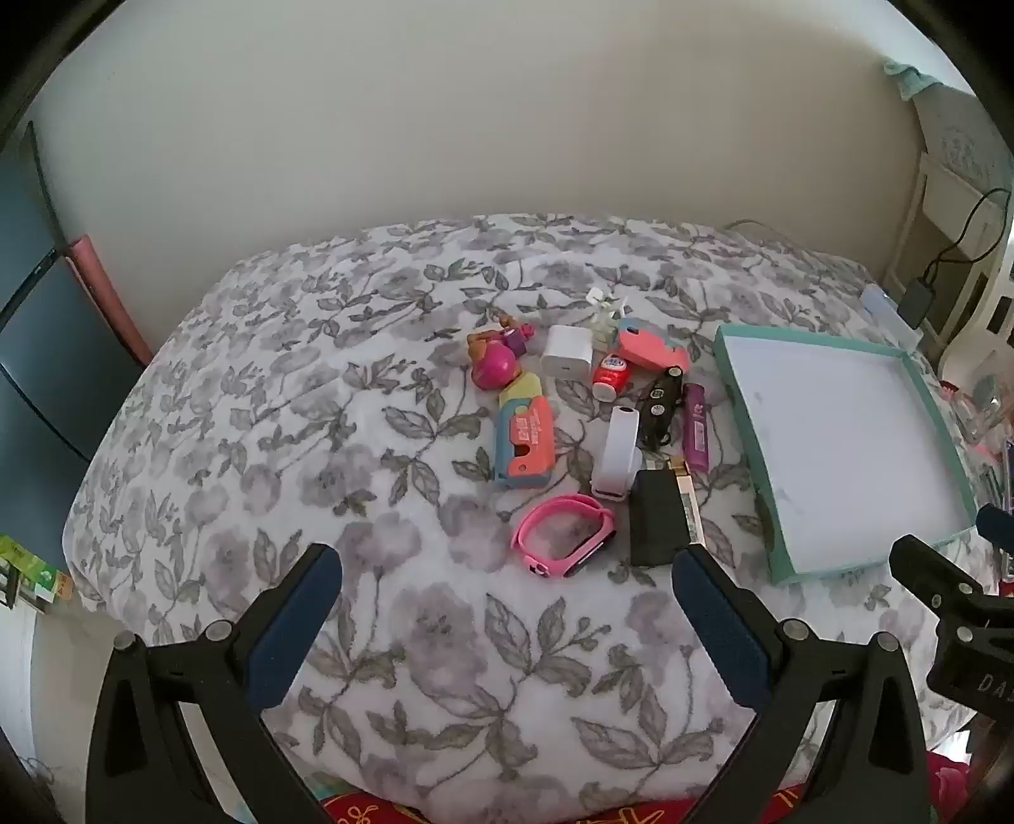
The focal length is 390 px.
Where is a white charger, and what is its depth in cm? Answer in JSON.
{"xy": [568, 344], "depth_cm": 32.1}
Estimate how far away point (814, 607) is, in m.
0.190
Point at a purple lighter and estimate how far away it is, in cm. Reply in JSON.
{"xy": [695, 424], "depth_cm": 27.8}
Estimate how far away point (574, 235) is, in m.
0.482
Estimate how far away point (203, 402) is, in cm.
39.0
